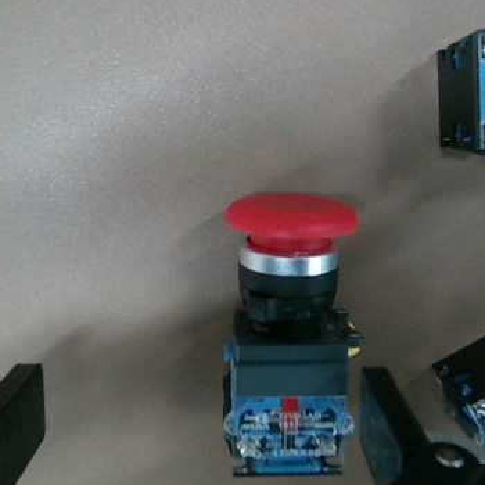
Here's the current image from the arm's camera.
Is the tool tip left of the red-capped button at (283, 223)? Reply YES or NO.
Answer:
YES
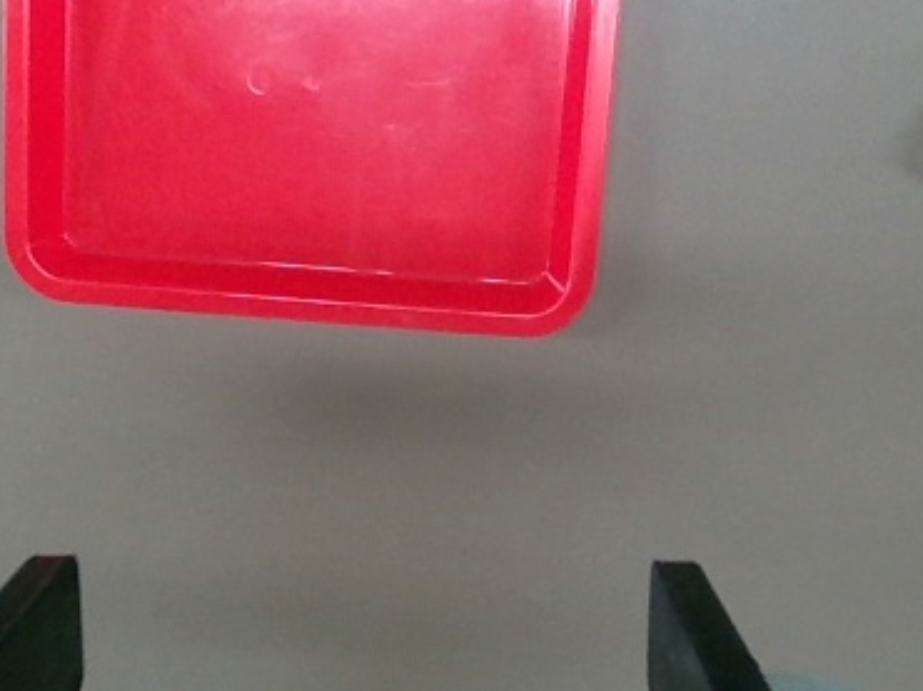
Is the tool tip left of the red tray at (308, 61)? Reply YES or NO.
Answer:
NO
